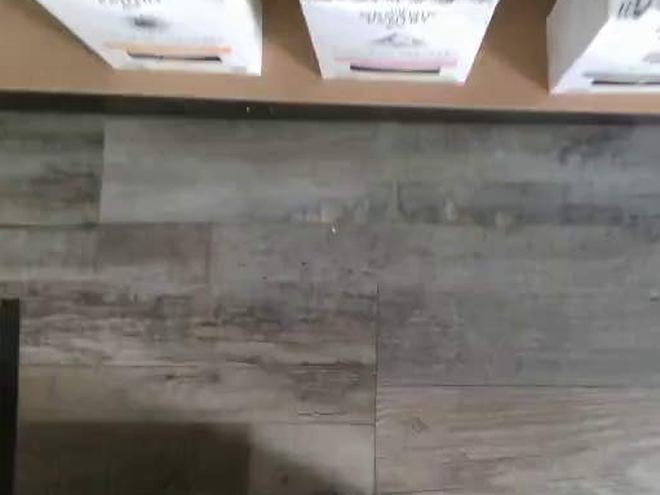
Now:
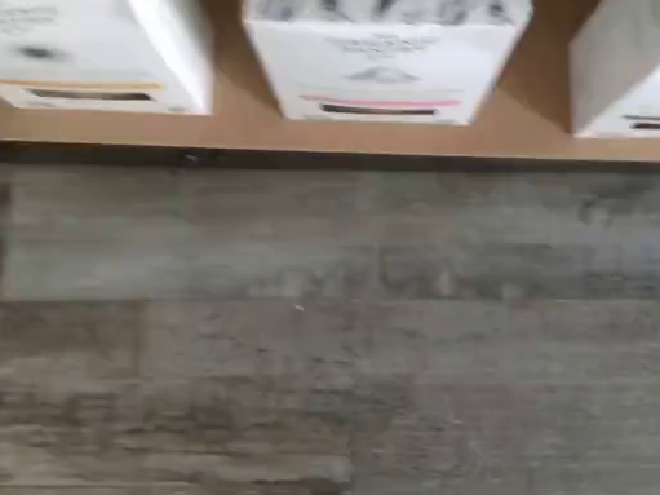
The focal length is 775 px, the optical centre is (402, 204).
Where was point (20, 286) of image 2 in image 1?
[111, 211]
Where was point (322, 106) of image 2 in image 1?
[351, 66]
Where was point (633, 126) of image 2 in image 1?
[592, 82]
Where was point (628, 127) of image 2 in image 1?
[589, 83]
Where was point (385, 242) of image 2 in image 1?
[401, 179]
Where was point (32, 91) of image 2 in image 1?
[132, 54]
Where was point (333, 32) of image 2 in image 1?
[362, 8]
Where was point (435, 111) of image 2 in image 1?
[439, 71]
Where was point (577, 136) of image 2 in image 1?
[554, 92]
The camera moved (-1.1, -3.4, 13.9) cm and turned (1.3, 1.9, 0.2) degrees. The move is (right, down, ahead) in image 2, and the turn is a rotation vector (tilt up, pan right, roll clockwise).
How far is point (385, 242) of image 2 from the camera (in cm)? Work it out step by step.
Match in image 1: (401, 179)
Lens distortion: small
With the camera's turn undone = (401, 179) rotated by (-1.3, -1.9, -0.2) degrees = (375, 197)
Parallax in y = 197 − 242 = -45 px
Pixels from centre = 197 − 204 = -7 px
Depth = (focal length × move down − pixels from centre × move ahead) / parallax = (775 × (-3.4) − (-7) × 13.9) / (-45) = (-2635 − (-97.3)) / (-45) = -2537.7 / (-45) = 56.4 cm
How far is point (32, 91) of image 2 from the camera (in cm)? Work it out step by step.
Match in image 1: (132, 54)
Lens distortion: small
With the camera's turn undone = (132, 54) rotated by (-1.3, -1.9, -0.2) degrees = (104, 71)
Parallax in x = 104 − 32 = 72 px
Pixels from centre = 104 − 402 = -298 px
Depth = (focal length × move right − pixels from centre × move ahead) / parallax = (775 × (-1.1) − (-298) × 13.9) / 72 = (-852.5 − (-4142.2)) / 72 = 3289.7 / 72 = 45.7 cm
